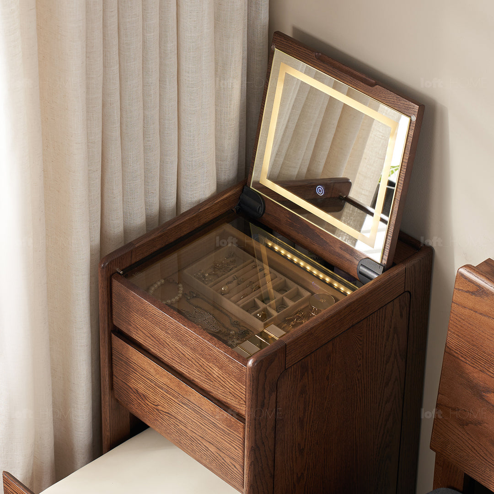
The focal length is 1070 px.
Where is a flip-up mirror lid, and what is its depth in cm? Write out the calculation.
Pixel: (334, 153)
Edges: (278, 32), (383, 265)
Size in pixels = √((383 - 278)² + (265 - 32)²) = 256 px
Physical size ≈ 46.7 cm
Depth = focal length · physical size / size in pixels = 1070 · 46.7 / 256 = 195.2 cm
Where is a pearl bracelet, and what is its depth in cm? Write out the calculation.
Pixel: (162, 282)
Edges: (151, 285), (181, 294)
Size in pixels = √((181 - 151)² + (294 - 285)²) = 31 px
Physical size ≈ 5.7 cm
Depth = focal length · physical size / size in pixels = 1070 · 5.7 / 31 = 196.7 cm
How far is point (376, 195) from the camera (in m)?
1.902
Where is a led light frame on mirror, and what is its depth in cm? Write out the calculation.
Pixel: (344, 99)
Edges: (273, 56), (383, 247)
Size in pixels = √((383 - 273)² + (247 - 56)²) = 220 px
Physical size ≈ 39.7 cm
Depth = focal length · physical size / size in pixels = 1070 · 39.7 / 220 = 193.1 cm
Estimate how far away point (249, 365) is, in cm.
171.0
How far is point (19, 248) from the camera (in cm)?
186.4
